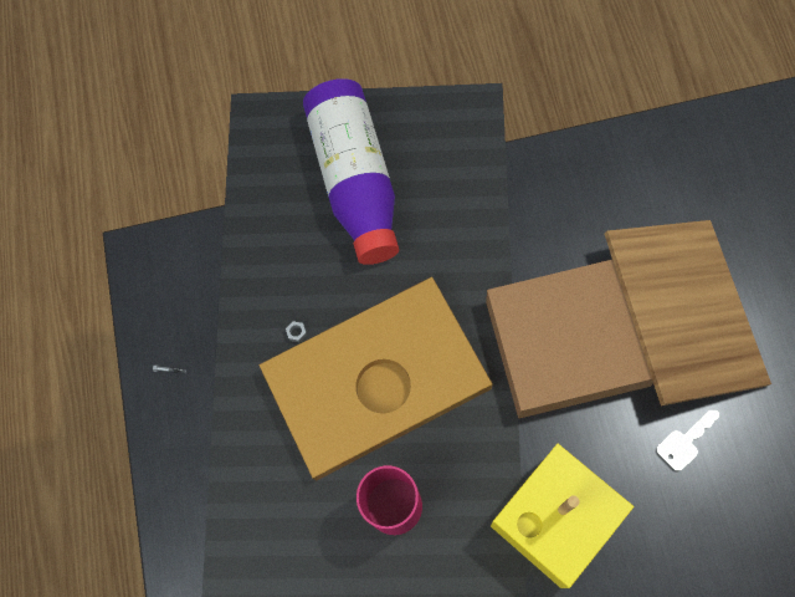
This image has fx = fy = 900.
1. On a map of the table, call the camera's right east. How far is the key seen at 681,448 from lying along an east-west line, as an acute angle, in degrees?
41 deg
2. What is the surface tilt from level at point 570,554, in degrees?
0 deg
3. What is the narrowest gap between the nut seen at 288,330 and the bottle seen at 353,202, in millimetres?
59 millimetres
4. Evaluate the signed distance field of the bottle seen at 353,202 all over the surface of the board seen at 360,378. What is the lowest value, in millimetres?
27 millimetres
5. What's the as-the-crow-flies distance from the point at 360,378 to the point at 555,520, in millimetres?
166 millimetres
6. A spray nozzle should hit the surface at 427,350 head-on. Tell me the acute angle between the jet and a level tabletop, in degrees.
90 deg
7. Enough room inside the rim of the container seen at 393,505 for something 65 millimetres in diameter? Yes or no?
no
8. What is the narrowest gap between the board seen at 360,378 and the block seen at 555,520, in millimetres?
59 millimetres
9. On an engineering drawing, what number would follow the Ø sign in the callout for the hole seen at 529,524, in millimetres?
15 millimetres
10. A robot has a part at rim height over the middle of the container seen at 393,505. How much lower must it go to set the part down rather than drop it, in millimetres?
59 millimetres
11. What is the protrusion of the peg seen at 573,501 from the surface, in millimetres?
54 millimetres
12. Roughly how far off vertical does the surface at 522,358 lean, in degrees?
90 deg
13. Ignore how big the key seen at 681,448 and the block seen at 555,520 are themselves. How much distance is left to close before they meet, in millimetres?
46 millimetres
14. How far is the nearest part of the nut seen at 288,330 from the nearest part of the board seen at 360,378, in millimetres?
6 millimetres
